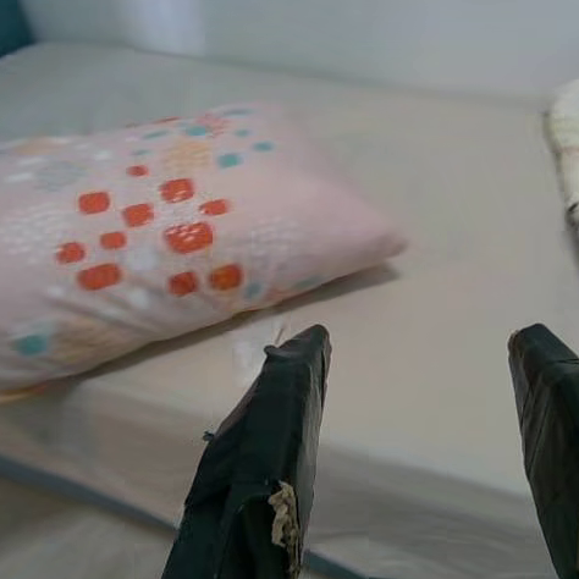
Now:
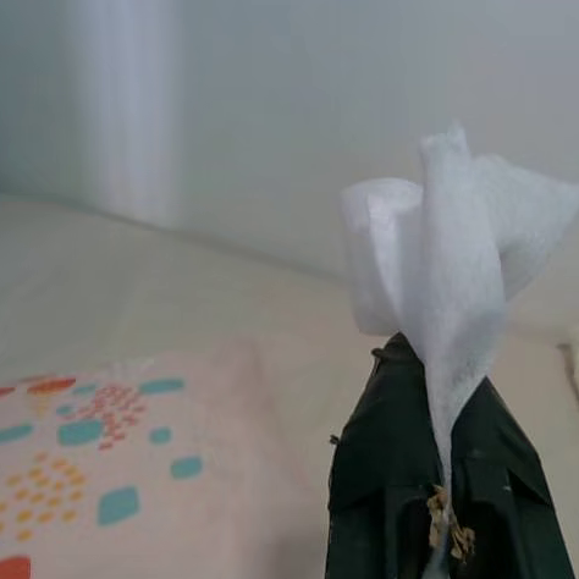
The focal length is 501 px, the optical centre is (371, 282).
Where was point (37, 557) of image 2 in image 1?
[191, 179]
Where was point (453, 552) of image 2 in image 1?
moved
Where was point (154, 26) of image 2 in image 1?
out of view
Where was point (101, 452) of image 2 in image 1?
[212, 139]
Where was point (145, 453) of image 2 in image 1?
[237, 139]
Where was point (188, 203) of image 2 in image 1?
[216, 28]
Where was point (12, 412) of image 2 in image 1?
[150, 129]
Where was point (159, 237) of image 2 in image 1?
[197, 63]
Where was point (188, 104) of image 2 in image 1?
out of view
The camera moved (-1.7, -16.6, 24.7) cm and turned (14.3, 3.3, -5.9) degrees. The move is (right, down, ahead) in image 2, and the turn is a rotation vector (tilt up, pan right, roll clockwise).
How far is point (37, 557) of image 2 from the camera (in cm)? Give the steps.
Same point in image 1: (191, 179)
Lens distortion: small
With the camera's turn undone = (191, 179) rotated by (-14.3, -3.3, 5.9) degrees = (168, 285)
Disparity in y = 285 - 557 = -272 px
Pixels from centre = 285 - 282 = 3 px
Depth = (focal length × move down - pixels from centre × move ahead) / disparity = (501 × (-16.6) - 3 × 24.7) / (-272) = (-8316.6 - 74.1) / (-272) = -8390.7 / (-272) = 30.8 cm
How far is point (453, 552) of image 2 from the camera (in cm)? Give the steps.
Same point in image 1: it moved, so can't triangulate
Depth ≈ 6.3 cm
